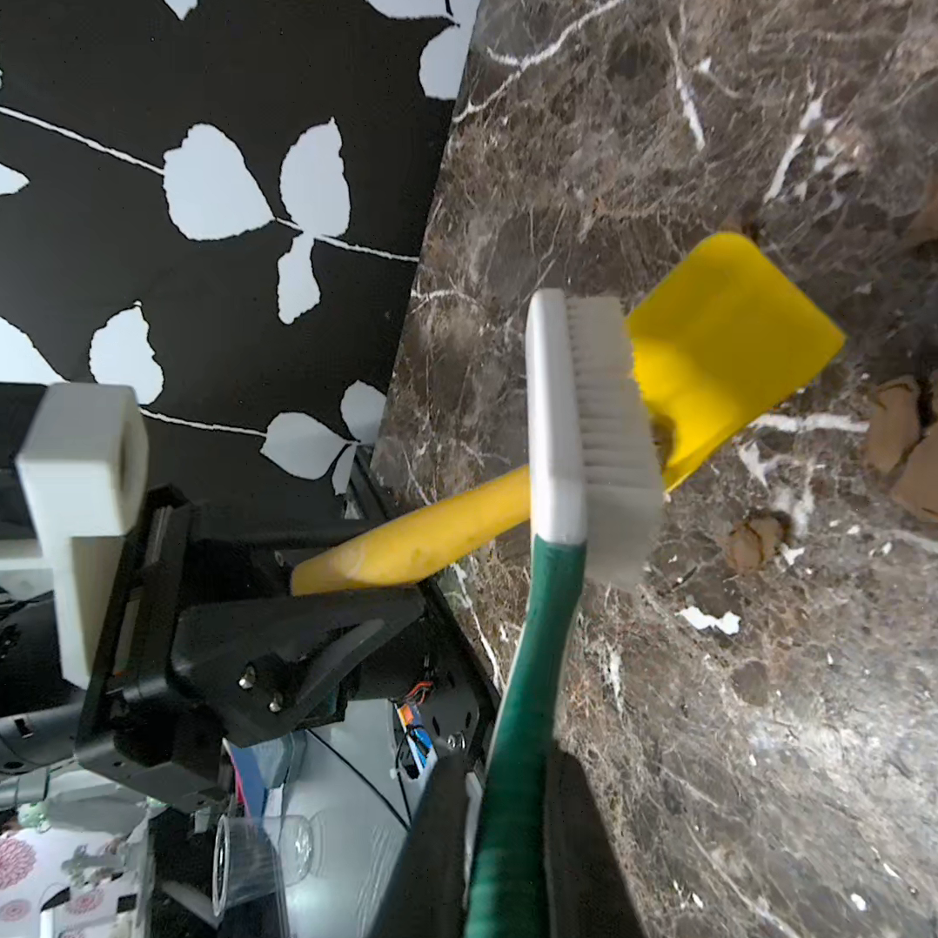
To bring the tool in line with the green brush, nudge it right.
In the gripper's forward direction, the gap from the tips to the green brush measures 0.04 metres.
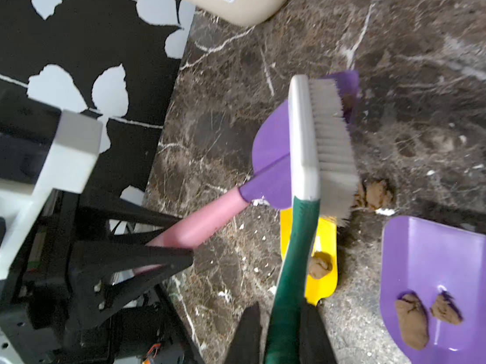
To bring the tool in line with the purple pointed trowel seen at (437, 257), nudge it right.
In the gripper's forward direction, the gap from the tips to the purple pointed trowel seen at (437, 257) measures 0.07 metres.
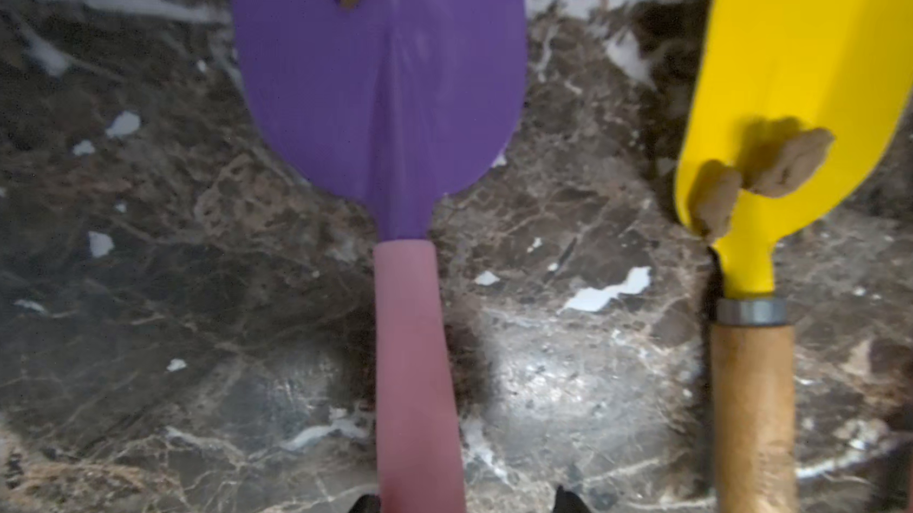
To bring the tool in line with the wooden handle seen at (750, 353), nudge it right.
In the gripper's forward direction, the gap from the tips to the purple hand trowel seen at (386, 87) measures 0.05 metres.
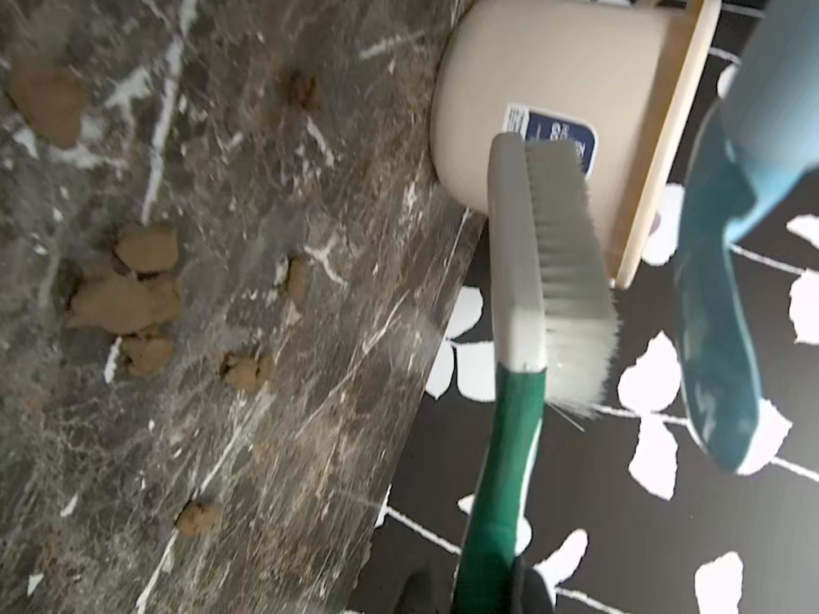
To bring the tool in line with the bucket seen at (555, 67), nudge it right.
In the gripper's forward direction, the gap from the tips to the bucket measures 0.33 metres.
